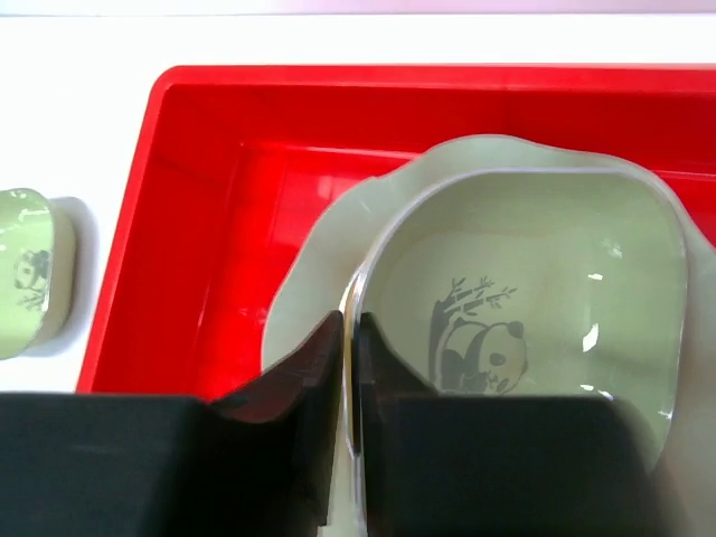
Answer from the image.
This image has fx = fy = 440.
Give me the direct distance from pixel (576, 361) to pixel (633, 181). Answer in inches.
~3.4 inches
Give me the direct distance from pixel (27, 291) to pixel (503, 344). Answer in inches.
~16.4 inches
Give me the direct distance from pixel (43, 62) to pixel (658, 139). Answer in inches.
~21.1 inches
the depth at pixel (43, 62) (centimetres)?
It's 43.5 centimetres away.
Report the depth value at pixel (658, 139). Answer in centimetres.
21.1 centimetres, roughly.
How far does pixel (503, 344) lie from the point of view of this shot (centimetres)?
I'd estimate 21.2 centimetres.
